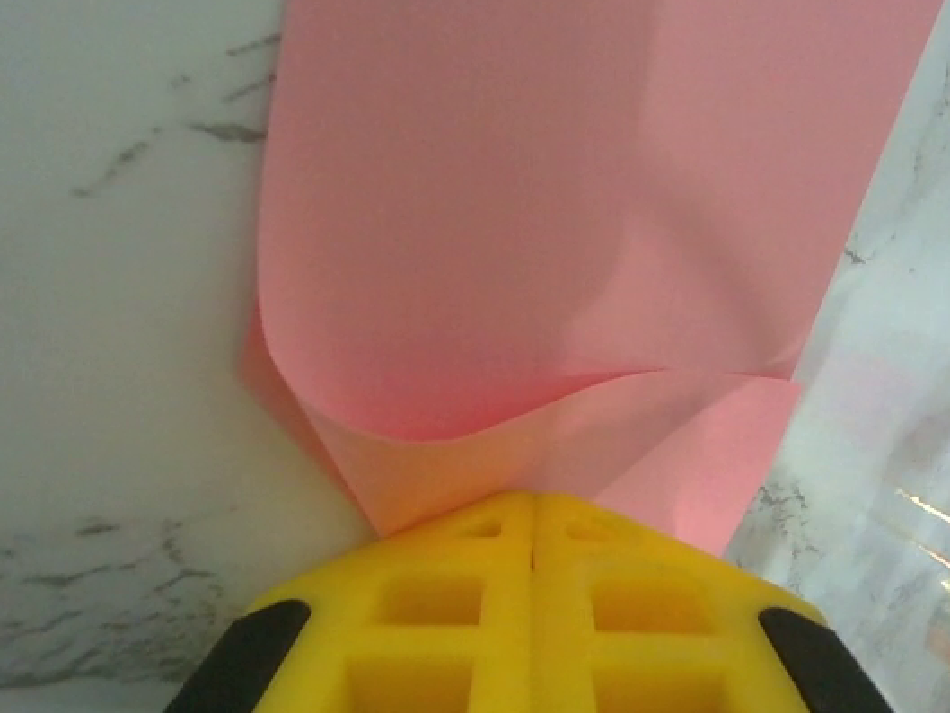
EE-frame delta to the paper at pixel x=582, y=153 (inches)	0.2 right, 2.0 up, 0.2 forward
